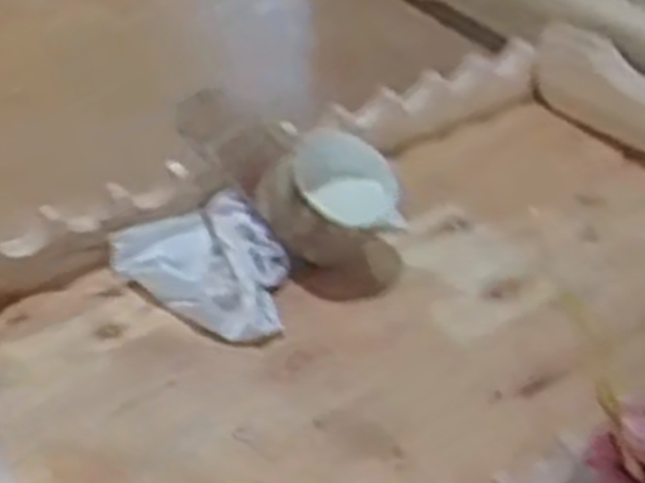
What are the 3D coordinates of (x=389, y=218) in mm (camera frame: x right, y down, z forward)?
(47, -16, 768)

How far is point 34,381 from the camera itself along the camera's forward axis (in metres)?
0.648

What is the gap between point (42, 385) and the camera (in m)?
0.645

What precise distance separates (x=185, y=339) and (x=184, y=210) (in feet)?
0.365

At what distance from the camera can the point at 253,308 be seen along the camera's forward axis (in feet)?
2.264

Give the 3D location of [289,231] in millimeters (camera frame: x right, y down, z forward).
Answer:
(-23, -6, 730)

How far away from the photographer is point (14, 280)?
683mm

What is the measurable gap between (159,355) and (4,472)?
0.610ft

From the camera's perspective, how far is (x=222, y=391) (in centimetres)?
65.7

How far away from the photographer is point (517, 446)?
0.653m

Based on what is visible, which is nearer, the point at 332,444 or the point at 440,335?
the point at 332,444

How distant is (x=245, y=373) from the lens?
668 mm

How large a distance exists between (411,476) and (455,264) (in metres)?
0.200

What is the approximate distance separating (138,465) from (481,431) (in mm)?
208

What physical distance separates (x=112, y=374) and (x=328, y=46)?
23.82 inches

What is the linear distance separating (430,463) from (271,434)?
0.094 meters

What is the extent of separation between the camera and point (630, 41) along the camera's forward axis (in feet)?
2.954

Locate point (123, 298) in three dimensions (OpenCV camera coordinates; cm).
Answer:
(-13.5, 3.9, 71.6)

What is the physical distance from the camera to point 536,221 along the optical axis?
32.16 inches
